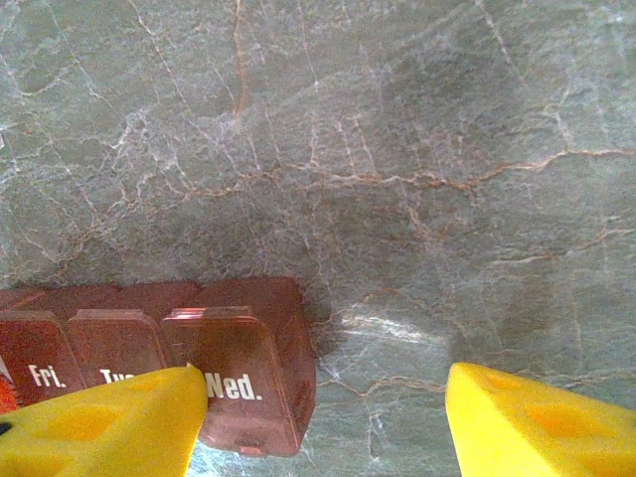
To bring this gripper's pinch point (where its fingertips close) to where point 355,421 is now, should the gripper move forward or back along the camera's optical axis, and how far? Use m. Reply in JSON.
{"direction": "forward", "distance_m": 0.018}

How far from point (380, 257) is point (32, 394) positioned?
0.104m

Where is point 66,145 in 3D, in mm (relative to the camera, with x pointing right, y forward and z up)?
(-71, 107, 25)

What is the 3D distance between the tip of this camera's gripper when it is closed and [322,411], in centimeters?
2.6

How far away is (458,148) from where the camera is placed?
8.0cm

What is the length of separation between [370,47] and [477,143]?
2.9 cm

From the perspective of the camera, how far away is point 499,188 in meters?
0.080

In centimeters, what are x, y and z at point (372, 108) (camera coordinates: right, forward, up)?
(1.1, 8.2, 2.7)

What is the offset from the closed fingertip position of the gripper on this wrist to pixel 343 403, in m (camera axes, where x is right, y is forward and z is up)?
(0.006, 0.017, -0.013)

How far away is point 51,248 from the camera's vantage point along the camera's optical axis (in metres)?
0.121

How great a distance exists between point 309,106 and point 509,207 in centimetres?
4.8

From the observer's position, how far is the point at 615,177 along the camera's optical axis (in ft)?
0.243

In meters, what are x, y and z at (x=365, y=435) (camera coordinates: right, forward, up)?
(0.012, 0.112, -0.058)

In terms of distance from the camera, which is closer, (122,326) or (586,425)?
(586,425)

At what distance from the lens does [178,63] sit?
9.0 centimetres

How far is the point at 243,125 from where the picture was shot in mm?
91

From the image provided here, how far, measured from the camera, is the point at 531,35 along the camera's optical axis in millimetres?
70

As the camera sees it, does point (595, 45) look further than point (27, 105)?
No

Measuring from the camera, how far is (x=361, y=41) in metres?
0.078

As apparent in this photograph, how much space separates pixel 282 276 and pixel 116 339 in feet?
0.142

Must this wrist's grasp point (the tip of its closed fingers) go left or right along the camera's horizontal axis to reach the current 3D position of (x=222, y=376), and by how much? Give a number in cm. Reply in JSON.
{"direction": "left", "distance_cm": 2.4}

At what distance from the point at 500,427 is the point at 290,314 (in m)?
0.049

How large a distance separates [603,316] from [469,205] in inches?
1.48

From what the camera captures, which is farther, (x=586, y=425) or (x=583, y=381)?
(x=583, y=381)

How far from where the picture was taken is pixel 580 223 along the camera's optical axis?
3.08 inches
